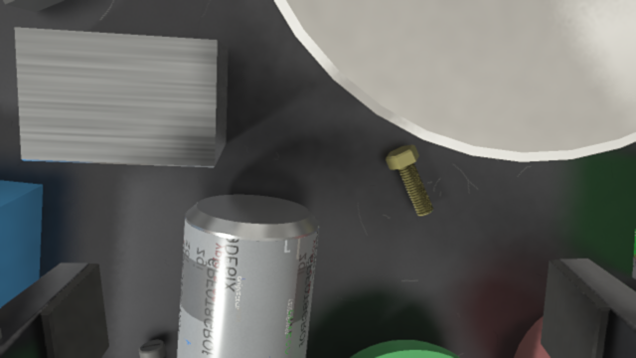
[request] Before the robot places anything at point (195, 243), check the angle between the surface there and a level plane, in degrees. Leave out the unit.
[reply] 51
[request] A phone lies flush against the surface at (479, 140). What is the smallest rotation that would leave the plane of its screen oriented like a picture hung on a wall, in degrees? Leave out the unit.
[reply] 13
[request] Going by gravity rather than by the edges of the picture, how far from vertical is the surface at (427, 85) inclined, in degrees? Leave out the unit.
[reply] 35
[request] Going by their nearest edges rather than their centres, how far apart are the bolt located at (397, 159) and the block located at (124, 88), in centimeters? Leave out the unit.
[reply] 7.0
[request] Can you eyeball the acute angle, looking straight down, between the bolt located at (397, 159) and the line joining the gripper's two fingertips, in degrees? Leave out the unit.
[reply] 66
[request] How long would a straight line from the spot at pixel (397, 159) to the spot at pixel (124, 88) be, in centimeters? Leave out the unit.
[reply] 11.5
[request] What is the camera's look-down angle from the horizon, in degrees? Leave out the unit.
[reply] 77
